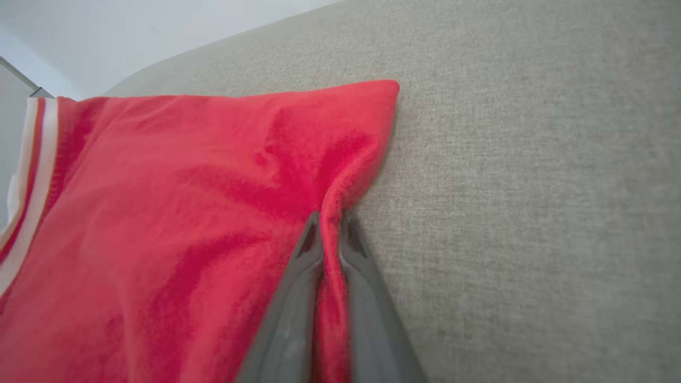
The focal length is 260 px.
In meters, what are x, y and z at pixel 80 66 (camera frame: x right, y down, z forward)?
(-0.729, -0.407, 0.688)

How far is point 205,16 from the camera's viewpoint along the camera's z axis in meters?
0.516

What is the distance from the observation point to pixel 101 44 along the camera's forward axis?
62.1 cm

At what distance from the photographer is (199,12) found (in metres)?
0.514

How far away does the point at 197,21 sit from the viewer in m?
0.528

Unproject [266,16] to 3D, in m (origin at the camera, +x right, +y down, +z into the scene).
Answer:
(-0.142, -0.373, 0.489)

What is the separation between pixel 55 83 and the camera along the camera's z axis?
77.5cm

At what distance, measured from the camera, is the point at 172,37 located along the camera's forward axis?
57.1 cm

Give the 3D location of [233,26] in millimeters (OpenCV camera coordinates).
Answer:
(-218, -376, 521)

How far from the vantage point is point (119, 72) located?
0.681m

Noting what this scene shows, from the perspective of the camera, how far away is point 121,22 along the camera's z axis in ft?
1.851

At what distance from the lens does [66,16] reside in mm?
572
